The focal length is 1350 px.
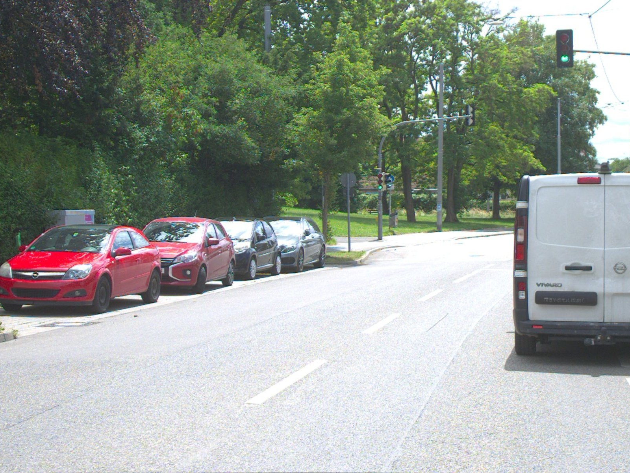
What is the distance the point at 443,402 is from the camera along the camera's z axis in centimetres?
1113

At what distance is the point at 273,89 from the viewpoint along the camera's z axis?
4142 centimetres

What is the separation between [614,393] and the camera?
38.6 feet

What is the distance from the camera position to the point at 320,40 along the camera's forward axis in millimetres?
51730

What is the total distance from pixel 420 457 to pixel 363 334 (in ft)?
25.4

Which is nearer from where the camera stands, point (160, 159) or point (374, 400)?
point (374, 400)

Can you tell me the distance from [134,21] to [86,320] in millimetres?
16340

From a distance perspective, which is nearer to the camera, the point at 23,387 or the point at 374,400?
the point at 374,400

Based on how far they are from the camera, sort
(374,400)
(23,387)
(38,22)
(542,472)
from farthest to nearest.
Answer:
(38,22), (23,387), (374,400), (542,472)

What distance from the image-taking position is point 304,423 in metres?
9.71

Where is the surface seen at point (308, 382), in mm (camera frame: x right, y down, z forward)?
(-61, 1286, 11955)

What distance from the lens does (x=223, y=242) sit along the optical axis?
27557mm

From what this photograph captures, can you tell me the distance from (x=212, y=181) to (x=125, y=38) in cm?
772

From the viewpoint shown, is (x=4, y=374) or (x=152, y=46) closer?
(x=4, y=374)

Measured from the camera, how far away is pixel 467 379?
12.6m

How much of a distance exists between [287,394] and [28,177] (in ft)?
60.2

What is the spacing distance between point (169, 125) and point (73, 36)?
27.7 ft

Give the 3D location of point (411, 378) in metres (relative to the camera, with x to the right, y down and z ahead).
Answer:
(0.90, 1.31, 12.53)

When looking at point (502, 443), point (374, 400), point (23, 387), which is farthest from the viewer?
point (23, 387)

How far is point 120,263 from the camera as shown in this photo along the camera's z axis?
22022mm

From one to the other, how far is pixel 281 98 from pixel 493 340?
88.1 ft

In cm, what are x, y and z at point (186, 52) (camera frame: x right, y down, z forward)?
(-389, -554, 4085)

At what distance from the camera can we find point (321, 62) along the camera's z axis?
51.1 meters
